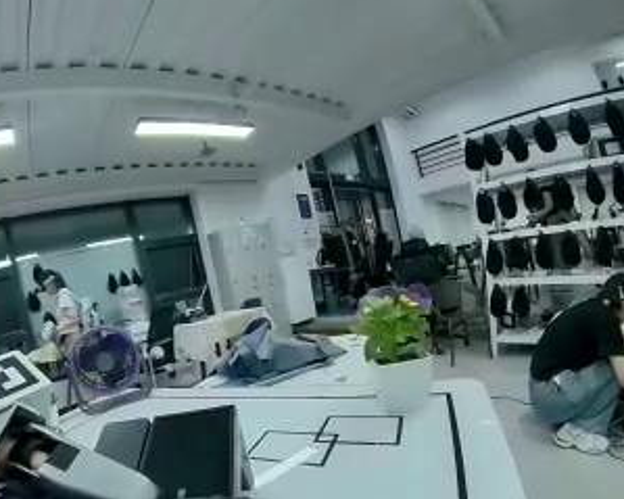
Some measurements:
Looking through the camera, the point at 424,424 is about thirty-two centimetres away.
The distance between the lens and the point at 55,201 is three hundred thirteen centimetres.
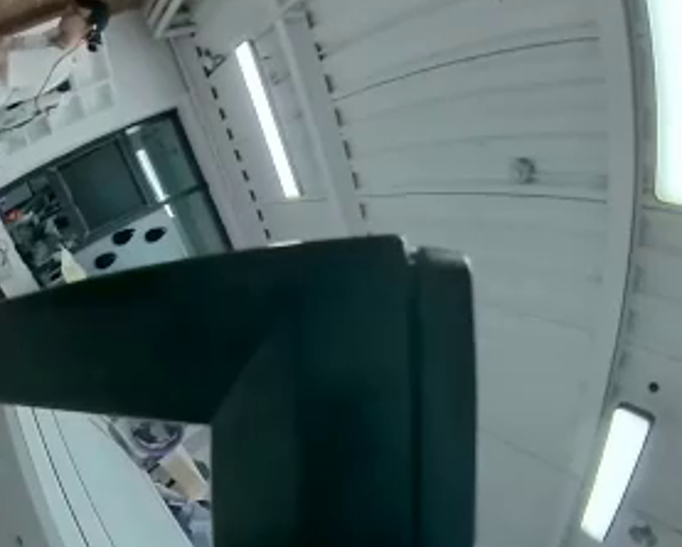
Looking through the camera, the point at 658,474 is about one hundred sixty-three centimetres away.
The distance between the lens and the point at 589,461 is one hundred ninety-three centimetres.
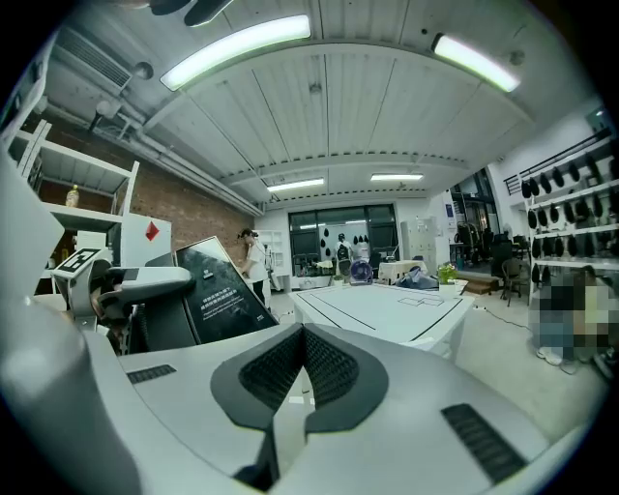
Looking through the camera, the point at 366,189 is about three hundred ninety-eight centimetres away.
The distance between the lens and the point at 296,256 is four hundred sixty-four centimetres.
